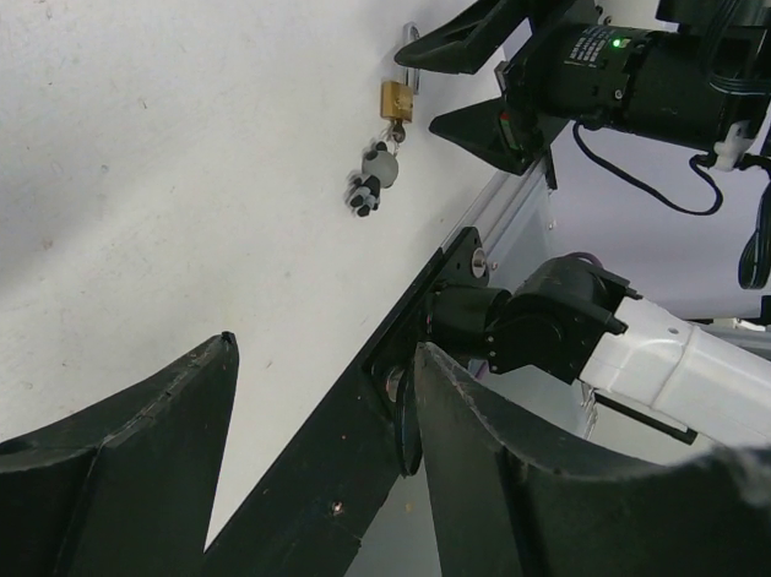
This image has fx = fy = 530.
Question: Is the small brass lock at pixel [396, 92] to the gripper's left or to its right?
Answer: Right

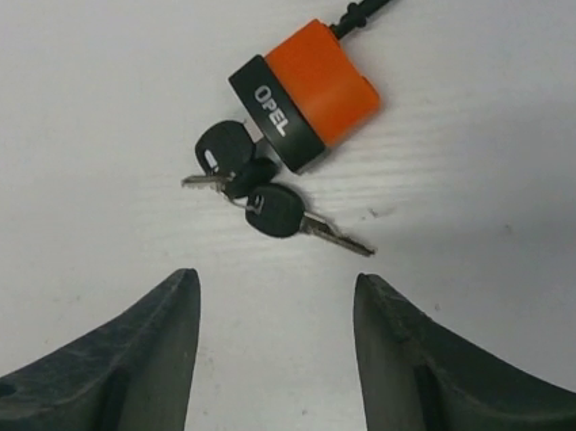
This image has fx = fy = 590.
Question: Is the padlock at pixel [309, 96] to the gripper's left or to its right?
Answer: Right

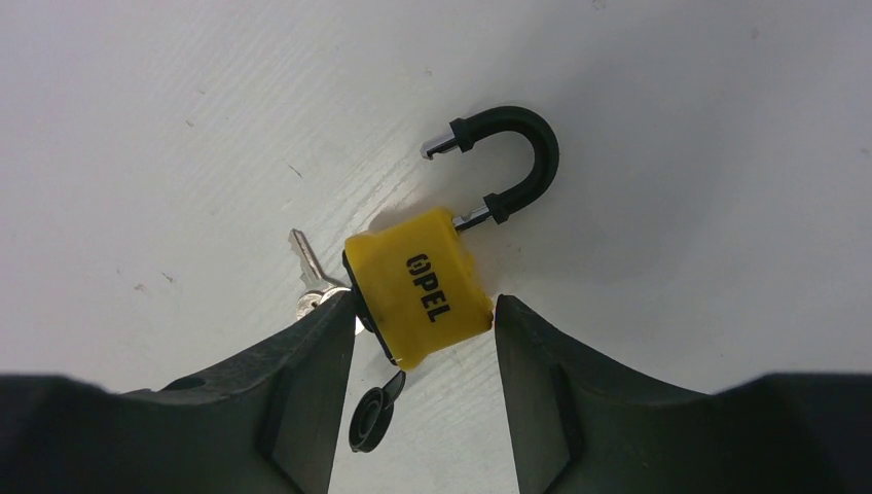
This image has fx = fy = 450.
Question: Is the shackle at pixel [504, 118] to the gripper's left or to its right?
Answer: Right

